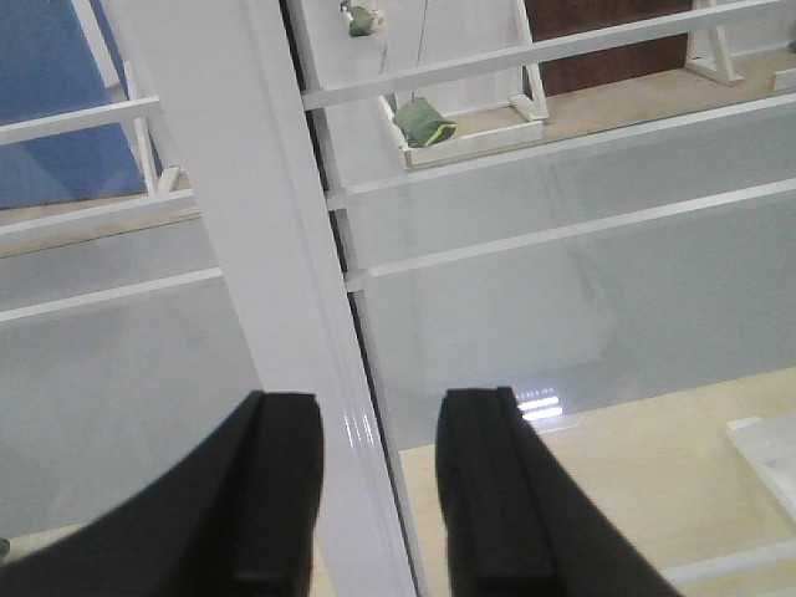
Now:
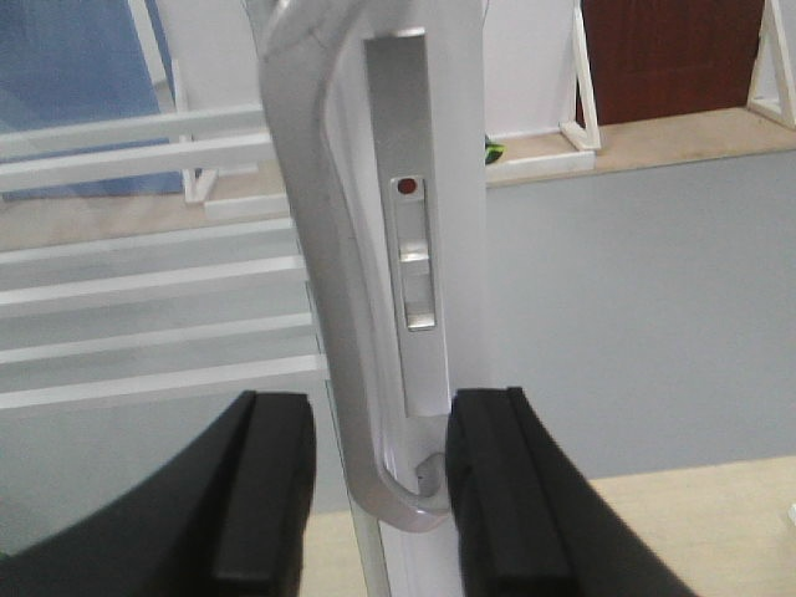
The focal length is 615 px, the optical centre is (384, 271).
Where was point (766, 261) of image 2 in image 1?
[704, 211]
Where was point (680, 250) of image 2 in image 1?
[625, 207]
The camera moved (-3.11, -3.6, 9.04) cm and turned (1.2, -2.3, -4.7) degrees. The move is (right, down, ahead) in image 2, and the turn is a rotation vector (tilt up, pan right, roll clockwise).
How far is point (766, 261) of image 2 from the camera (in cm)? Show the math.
In image 1: (704, 211)
Lens distortion: small
With the camera's turn undone = (704, 211) rotated by (-1.2, 2.3, 4.7) degrees = (739, 251)
Shift in x = 739 - 766 = -27 px
Pixels from centre = 739 - 384 = 355 px
Depth = (focal length * move right - pixels from centre * move ahead) / shift = (615 * (-3.11) - 355 * 9.04) / (-27) = (-1912.65 - 3209.2) / (-27) = -5121.85 / (-27) = 189.7 cm
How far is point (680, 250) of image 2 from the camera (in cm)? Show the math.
In image 1: (625, 207)
Lens distortion: small
With the camera's turn undone = (625, 207) rotated by (-1.2, 2.3, 4.7) degrees = (658, 240)
Shift in x = 658 - 680 = -22 px
Pixels from centre = 658 - 384 = 274 px
Depth = (focal length * move right - pixels from centre * move ahead) / shift = (615 * (-3.11) - 274 * 9.04) / (-22) = (-1912.65 - 2476.96) / (-22) = -4389.61 / (-22) = 199.5 cm
